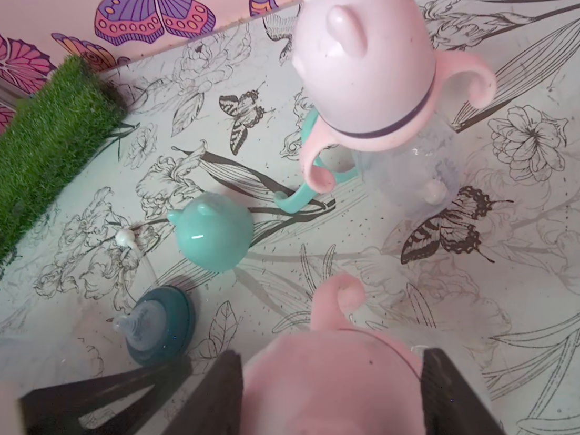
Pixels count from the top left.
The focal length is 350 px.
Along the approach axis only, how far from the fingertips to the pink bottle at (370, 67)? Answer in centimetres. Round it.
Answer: About 9 cm, forward only.
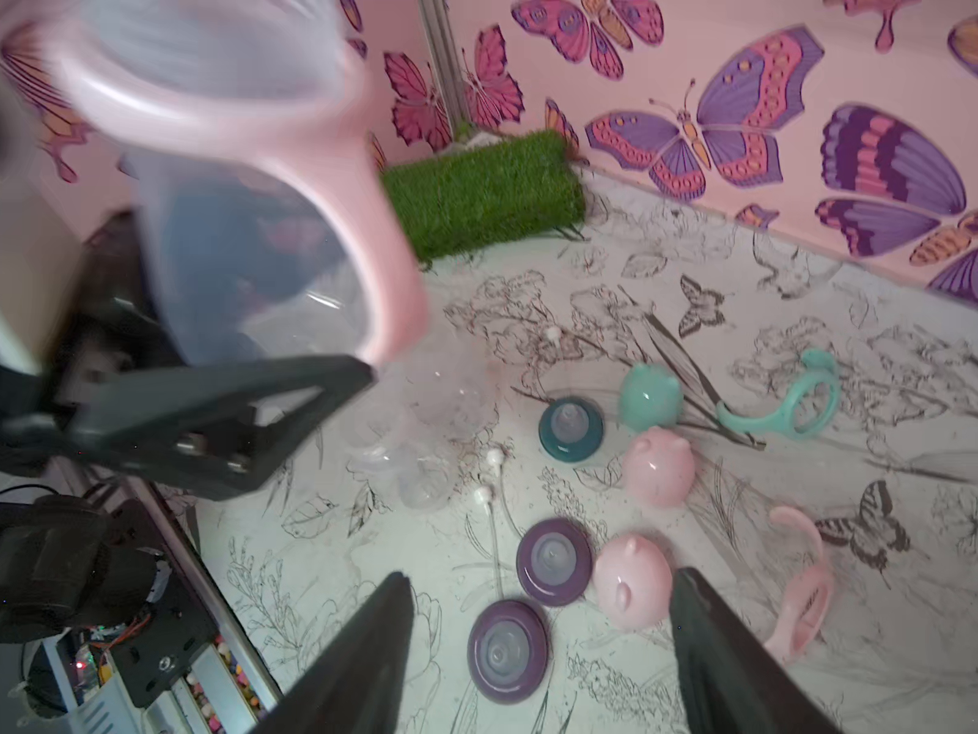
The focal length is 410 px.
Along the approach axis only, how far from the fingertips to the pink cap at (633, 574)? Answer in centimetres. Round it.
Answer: About 16 cm, forward only.
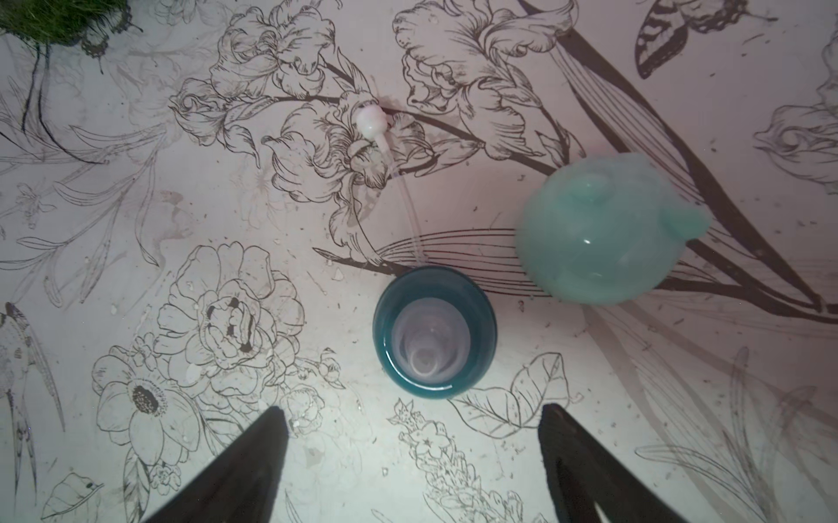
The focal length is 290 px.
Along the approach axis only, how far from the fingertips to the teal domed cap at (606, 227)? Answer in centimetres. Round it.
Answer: About 5 cm, forward only.
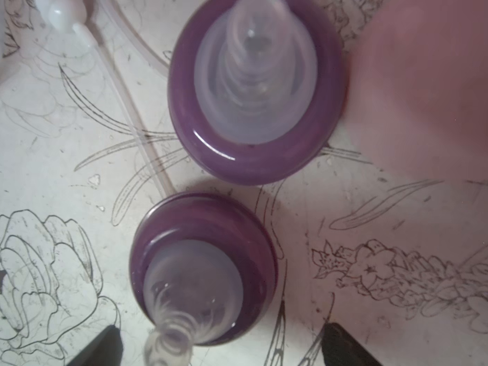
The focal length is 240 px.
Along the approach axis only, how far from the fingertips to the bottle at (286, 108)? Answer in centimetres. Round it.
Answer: About 2 cm, forward only.
